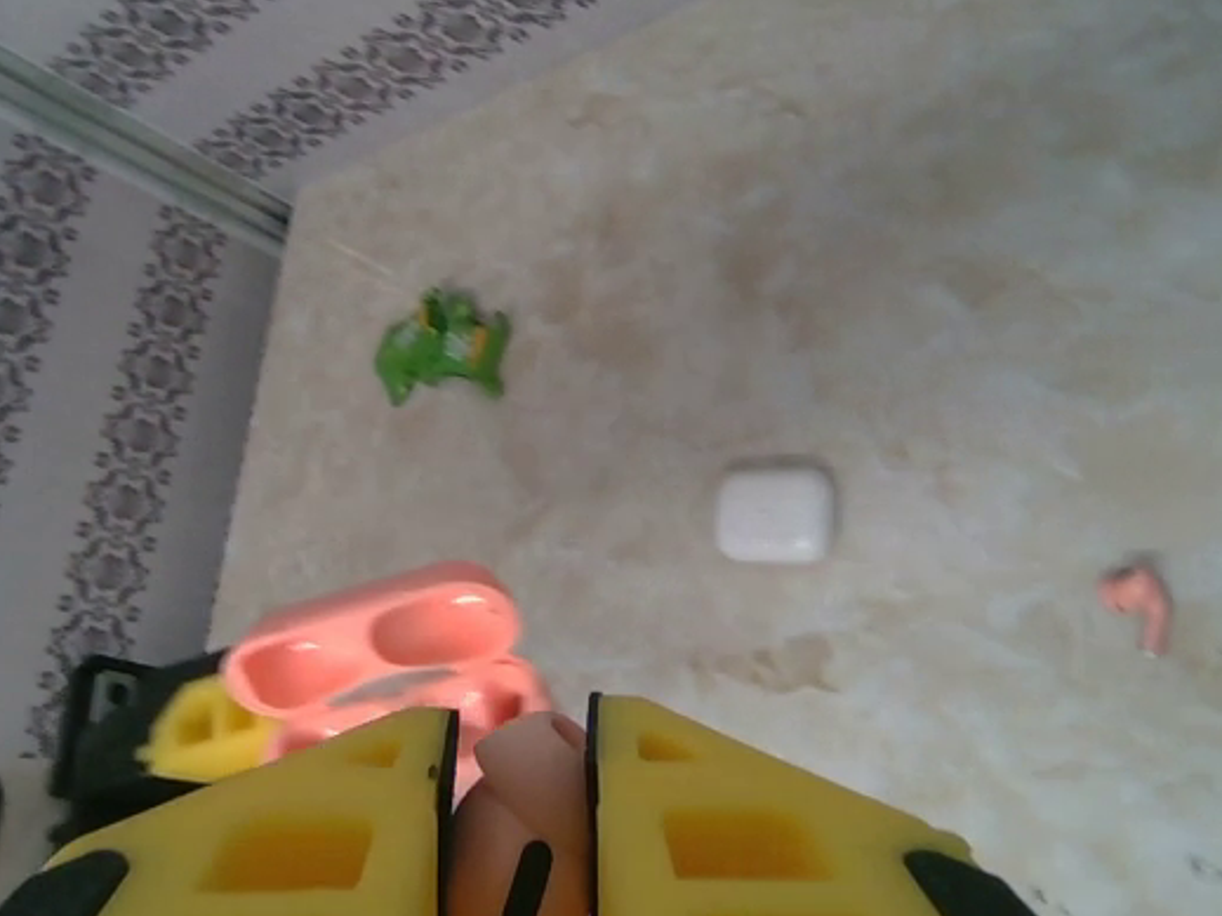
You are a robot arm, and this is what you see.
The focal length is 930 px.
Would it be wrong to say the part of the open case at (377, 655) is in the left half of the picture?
no

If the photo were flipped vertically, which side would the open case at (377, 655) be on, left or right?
left

